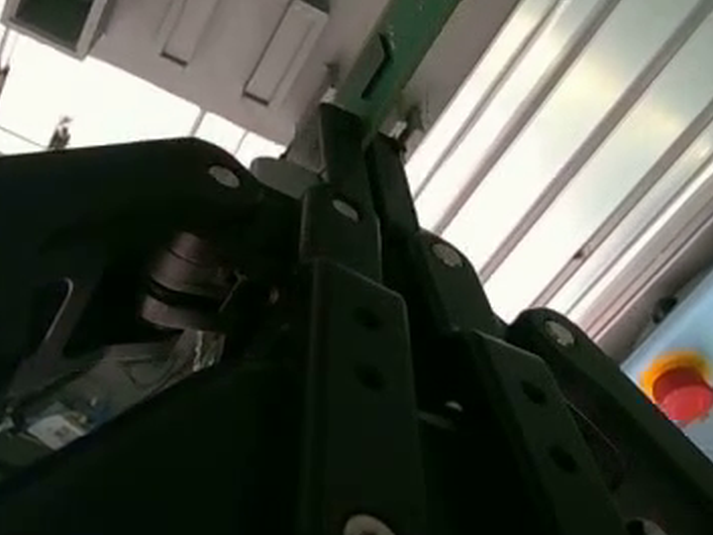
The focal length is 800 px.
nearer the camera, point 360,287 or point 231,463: Point 231,463
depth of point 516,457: 9 centimetres
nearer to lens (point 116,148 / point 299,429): Point 299,429
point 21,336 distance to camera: 7 centimetres
